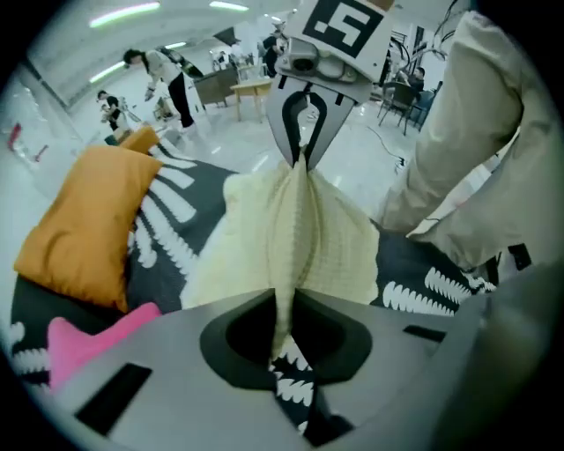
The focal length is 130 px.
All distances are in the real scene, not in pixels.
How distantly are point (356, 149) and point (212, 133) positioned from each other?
1732 millimetres

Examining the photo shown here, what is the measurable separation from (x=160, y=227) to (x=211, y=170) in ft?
0.727

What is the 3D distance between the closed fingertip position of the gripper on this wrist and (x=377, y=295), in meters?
0.174

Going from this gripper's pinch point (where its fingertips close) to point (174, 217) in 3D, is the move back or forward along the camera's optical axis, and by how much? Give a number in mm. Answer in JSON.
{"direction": "forward", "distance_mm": 162}

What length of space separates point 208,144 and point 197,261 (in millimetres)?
1587

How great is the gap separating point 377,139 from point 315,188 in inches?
78.60

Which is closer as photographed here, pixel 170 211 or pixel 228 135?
pixel 170 211

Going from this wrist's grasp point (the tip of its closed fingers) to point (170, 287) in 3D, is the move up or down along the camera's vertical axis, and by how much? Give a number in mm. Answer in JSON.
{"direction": "down", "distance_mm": 68}

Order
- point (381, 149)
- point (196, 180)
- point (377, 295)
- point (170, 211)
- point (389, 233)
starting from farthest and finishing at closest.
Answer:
point (381, 149) → point (196, 180) → point (170, 211) → point (389, 233) → point (377, 295)

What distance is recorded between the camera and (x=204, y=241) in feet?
0.775

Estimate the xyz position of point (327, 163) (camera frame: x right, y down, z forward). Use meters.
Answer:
(0.407, -0.534, 1.079)

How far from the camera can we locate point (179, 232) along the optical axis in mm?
247

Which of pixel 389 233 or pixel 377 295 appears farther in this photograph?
pixel 389 233

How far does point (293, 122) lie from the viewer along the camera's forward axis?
0.485 feet

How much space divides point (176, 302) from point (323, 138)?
0.345 metres

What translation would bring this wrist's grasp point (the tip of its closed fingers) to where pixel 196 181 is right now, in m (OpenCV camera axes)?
(-0.250, -0.175, 0.230)

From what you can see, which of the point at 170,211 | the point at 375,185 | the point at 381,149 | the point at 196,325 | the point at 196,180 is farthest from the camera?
the point at 381,149

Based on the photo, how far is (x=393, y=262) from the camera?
0.196m

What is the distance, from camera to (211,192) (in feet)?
1.013

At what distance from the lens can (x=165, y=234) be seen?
244 mm

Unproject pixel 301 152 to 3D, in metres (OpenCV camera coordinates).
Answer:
(0.027, -0.091, 0.157)

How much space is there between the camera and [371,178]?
998mm

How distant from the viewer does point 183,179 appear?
1.159 feet

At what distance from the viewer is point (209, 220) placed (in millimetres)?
261

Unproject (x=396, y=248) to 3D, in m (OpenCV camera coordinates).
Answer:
(0.223, 0.048, 0.210)

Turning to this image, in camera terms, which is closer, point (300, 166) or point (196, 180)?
point (300, 166)

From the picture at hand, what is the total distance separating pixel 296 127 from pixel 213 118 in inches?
98.38
